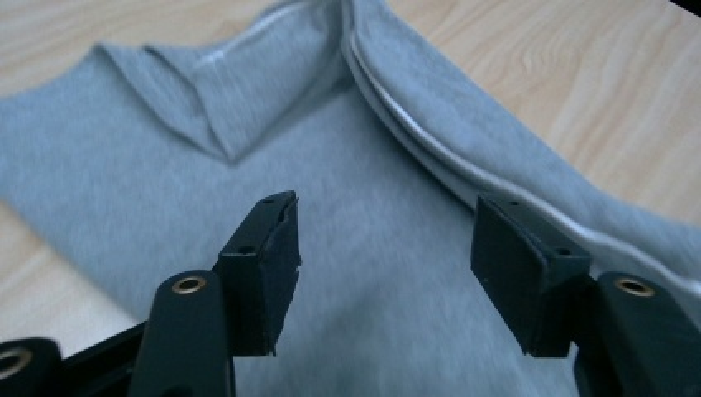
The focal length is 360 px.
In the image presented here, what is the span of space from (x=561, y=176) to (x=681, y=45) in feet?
0.665

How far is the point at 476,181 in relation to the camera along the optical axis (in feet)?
0.576

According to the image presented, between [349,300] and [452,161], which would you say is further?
[452,161]

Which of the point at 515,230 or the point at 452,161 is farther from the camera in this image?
the point at 452,161

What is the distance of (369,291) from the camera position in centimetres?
15.5

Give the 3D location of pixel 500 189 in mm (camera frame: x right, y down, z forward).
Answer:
(73, -5, 175)

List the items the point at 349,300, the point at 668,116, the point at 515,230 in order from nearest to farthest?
the point at 515,230 < the point at 349,300 < the point at 668,116

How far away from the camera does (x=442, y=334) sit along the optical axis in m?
0.149

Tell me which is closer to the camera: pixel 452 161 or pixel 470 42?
pixel 452 161

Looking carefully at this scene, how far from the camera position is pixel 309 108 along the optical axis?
20.1cm

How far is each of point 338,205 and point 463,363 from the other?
8.8 centimetres

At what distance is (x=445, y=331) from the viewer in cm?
15.0

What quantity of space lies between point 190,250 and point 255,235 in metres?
0.101

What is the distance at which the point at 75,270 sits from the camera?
0.504ft

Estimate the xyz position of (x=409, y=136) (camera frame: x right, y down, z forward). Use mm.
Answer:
(30, -32, 185)

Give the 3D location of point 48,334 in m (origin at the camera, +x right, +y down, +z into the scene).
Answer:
(-0.119, 0.054, 0.141)

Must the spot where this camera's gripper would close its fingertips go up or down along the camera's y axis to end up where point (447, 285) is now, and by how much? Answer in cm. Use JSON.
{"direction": "down", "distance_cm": 3.1}

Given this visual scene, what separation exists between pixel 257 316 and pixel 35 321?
5.13 inches

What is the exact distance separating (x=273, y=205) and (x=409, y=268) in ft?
0.290

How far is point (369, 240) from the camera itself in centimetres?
16.7

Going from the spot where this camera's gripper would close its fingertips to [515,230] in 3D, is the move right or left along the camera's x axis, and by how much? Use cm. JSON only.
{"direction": "right", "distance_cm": 2.7}

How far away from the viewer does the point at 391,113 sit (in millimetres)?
185

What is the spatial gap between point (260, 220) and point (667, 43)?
1.154ft

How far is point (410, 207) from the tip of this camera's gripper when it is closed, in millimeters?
69

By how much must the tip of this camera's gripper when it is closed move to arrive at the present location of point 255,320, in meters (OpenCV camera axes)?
(-0.029, 0.017, -0.041)

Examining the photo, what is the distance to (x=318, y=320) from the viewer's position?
14.8cm

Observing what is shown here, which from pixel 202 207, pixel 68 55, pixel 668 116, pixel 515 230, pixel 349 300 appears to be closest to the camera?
pixel 515 230
